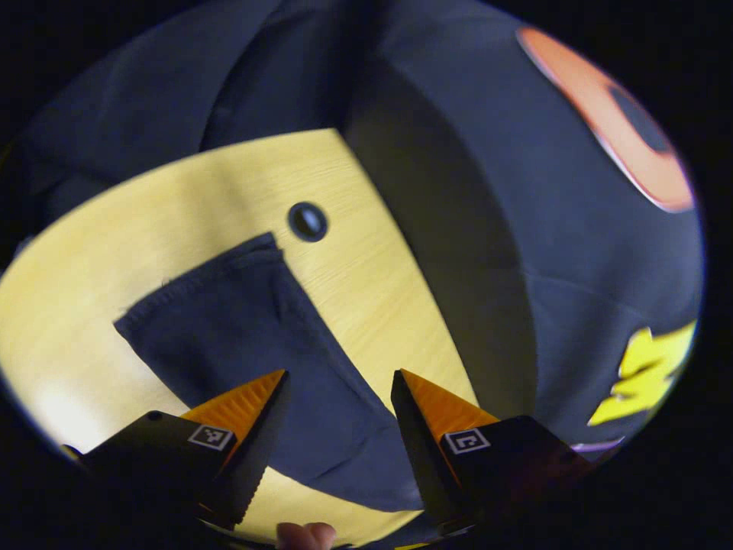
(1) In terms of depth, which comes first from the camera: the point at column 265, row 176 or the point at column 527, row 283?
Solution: point at column 527, row 283
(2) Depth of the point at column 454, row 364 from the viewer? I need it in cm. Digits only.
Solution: 57.7
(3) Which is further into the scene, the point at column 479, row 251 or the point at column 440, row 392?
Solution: point at column 479, row 251
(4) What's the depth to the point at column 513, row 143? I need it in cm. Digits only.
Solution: 21.3
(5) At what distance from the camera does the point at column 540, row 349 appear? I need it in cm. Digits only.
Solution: 33.6
